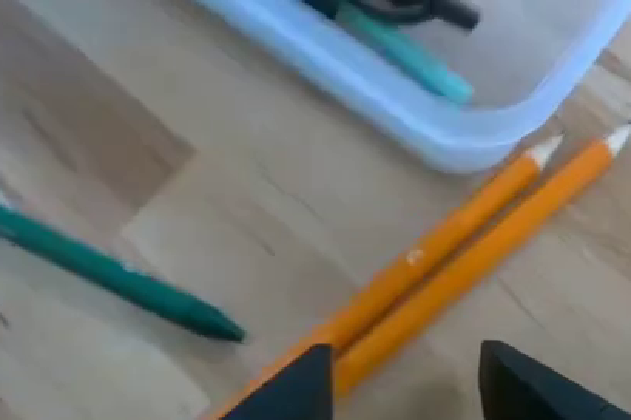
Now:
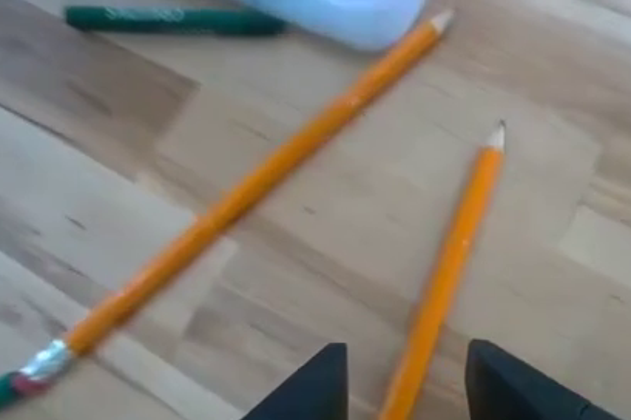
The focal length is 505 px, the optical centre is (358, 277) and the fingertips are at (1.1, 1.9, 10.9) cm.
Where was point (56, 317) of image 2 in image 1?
out of view
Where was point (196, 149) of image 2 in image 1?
[177, 245]
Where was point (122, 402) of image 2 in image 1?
out of view
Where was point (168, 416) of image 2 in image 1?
out of view
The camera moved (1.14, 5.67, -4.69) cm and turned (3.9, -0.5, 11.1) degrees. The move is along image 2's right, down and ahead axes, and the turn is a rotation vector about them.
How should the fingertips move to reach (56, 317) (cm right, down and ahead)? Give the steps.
Same point in image 1: out of view, so can't triangulate
Depth ≈ 16.8 cm
Right of the camera ≈ -10.2 cm
Down from the camera ≈ 1.3 cm
Offset = (right, down, depth) − fingertips = (-10.2, 1.3, 16.8) − (1.1, 1.9, 10.9) = (-11.3, -0.6, 5.9) cm
Is that point where the fingertips would close? no
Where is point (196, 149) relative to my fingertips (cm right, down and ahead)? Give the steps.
Same point in image 1: (177, 245)
Lens distortion: small
Corrected for the turn = (177, 245) rotated by (-3.9, 0.5, -11.1) degrees = (182, 314)
Parallax in y = 314 − 149 = 165 px
Pixels from centre = 314 − 277 = 37 px
Depth = (focal length × move down − pixels from centre × move ahead) / parallax = (505 × 5.67 − 37 × (-4.69)) / 165 = (2863.35 − (-173.53)) / 165 = 3036.88 / 165 = 18.4 cm
Right of the camera = (x − centre x) × depth / focal length = (196 − 358) × 18.4 / 505 = -5.9 cm
Down from the camera = (y − centre y) × depth / focal length = (149 − 277) × 18.4 / 505 = -4.7 cm
Offset = (right, down, depth) − fingertips = (-5.9, -4.7, 18.4) − (1.1, 1.9, 10.9) = (-7.0, -6.6, 7.5) cm
Is that point where the fingertips would close? no
